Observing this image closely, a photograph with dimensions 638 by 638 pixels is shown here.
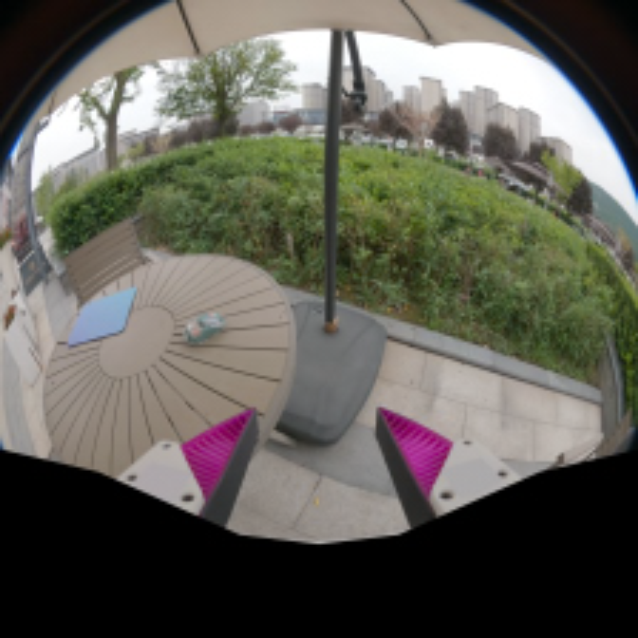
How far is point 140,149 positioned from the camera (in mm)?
3199

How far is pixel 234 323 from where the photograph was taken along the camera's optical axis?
1.729ft

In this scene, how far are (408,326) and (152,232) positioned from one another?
117.04 inches

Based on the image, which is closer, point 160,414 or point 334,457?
point 160,414

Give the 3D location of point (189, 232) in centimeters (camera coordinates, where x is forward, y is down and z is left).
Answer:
(226.7, -90.9, 137.3)

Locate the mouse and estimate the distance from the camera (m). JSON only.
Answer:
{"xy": [206, 328], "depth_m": 0.479}

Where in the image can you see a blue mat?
(103, 317)

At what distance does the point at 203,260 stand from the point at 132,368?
0.439m

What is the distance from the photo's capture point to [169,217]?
2.191m

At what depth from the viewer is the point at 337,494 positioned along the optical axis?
86.8cm

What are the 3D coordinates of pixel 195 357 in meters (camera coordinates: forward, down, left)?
(0.451, 0.079, 0.248)

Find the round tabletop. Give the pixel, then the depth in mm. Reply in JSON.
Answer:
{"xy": [158, 385], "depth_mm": 390}

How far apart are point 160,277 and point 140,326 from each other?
0.226 m

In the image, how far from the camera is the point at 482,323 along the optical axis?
1.531 m

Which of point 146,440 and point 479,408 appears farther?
point 479,408

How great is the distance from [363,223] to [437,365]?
104.2 centimetres

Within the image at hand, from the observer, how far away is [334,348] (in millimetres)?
1312

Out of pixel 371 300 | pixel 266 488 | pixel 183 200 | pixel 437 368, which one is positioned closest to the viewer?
pixel 266 488

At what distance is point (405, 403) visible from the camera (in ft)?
4.044

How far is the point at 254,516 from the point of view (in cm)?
76.5
